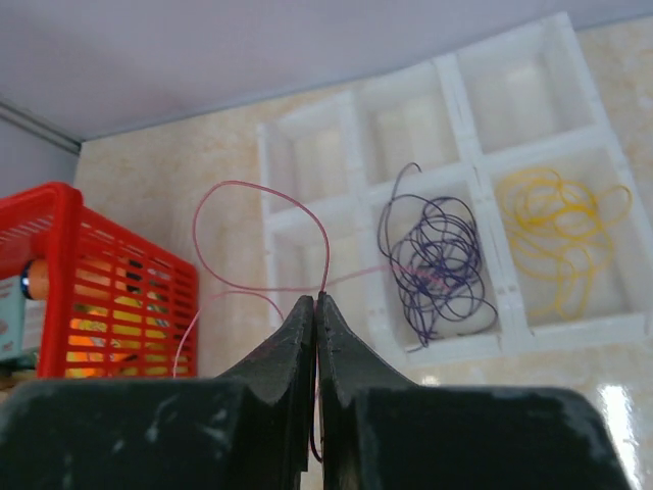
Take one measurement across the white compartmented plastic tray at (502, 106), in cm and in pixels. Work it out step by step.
Physical span ≈ 31.9 cm
Opposite edges: (331, 269), (628, 166)
Apparent span = sqrt((628 - 331)^2 + (269 - 166)^2) = 314 px
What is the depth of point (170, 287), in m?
0.517
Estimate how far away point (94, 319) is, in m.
0.392
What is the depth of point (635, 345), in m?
0.372
